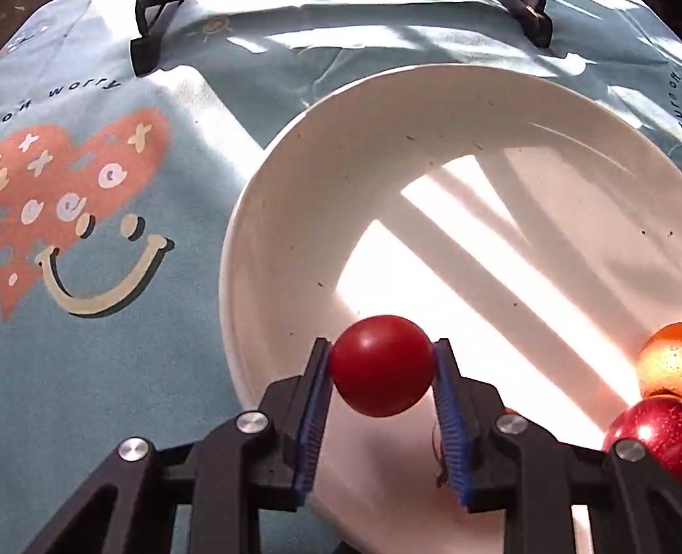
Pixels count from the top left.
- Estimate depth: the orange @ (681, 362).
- Depth: 11.5 cm.
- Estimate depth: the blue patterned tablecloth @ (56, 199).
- Depth: 18.6 cm.
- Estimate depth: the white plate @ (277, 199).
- Depth: 16.2 cm.
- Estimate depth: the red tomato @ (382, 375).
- Depth: 10.5 cm.
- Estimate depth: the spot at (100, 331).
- Depth: 15.8 cm.
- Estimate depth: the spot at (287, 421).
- Depth: 8.6 cm.
